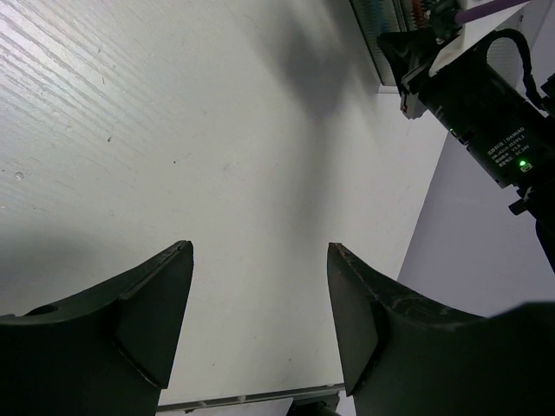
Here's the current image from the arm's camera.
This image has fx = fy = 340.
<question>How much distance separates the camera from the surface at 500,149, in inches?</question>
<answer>10.6 in</answer>
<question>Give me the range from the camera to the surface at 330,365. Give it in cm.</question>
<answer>58.4 cm</answer>
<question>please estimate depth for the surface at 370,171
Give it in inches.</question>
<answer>20.4 in</answer>
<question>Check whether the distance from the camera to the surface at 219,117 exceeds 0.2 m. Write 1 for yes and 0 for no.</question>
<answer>1</answer>
